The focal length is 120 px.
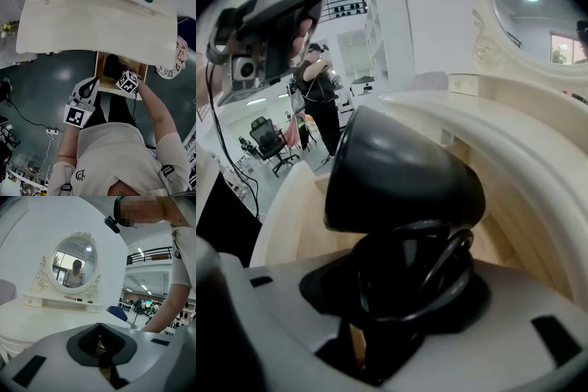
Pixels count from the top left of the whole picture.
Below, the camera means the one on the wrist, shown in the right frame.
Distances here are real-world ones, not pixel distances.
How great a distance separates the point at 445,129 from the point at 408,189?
0.153 meters

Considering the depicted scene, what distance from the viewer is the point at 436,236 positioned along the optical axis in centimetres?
8.9

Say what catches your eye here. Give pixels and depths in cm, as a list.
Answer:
- hair dryer [397,184]: 7.8 cm

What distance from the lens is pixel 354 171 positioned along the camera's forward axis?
0.067m

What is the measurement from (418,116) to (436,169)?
0.209 meters

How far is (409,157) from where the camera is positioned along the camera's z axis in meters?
0.081

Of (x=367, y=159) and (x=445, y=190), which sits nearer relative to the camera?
(x=367, y=159)

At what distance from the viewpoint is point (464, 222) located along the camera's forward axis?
0.356ft

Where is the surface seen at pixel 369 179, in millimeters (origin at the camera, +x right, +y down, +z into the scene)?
(-14, -10, 71)

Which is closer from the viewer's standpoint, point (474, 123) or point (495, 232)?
point (474, 123)

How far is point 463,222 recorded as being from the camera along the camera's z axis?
0.355 feet

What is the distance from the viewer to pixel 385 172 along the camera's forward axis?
0.074 metres

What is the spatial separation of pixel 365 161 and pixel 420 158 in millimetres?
42

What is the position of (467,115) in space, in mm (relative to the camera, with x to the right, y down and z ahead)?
(96, -103, 113)

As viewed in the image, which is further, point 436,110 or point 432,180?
point 436,110

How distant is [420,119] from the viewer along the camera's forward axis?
228 millimetres

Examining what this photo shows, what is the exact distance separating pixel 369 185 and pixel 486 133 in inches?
4.99

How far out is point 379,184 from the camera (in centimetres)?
7.3
